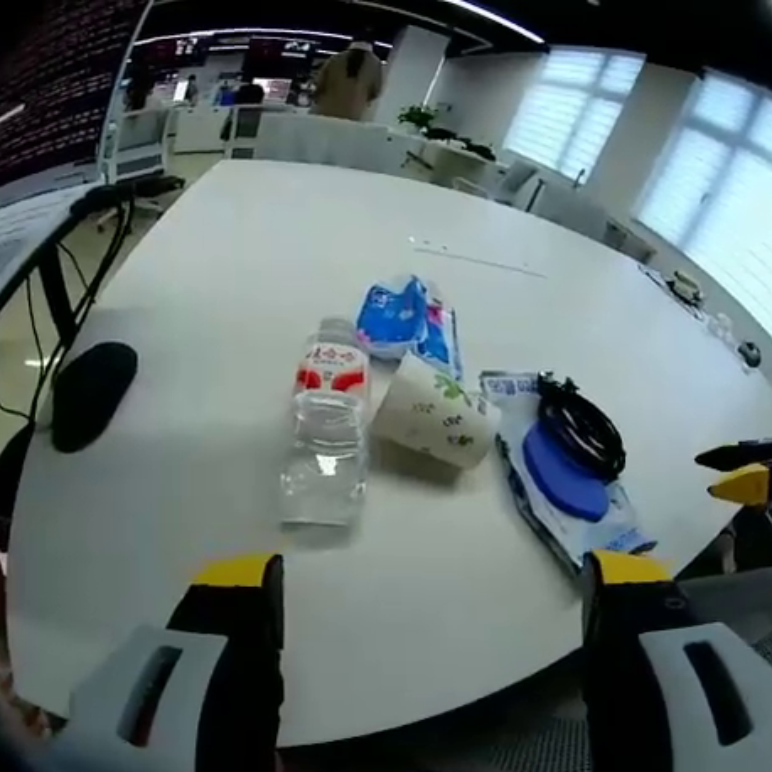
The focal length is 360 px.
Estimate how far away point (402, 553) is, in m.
0.21
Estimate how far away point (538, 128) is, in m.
3.02
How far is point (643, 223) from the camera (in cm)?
226.7
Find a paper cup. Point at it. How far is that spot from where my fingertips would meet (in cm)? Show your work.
Where the fingertips would meet: pixel (427, 538), depth: about 12.4 cm
Paper cup: pixel (428, 413), depth: about 22.6 cm
Ahead = object depth - fingertip depth = 22.6 - 12.4 = 10.2 cm
Right of the fingertips: about -0.1 cm
Down from the fingertips: about -4.3 cm
Total distance = sqrt(ahead^2 + right^2 + down^2) = sqrt(10.2^2 + (-0.1)^2 + (-4.3)^2) = 11.1 cm
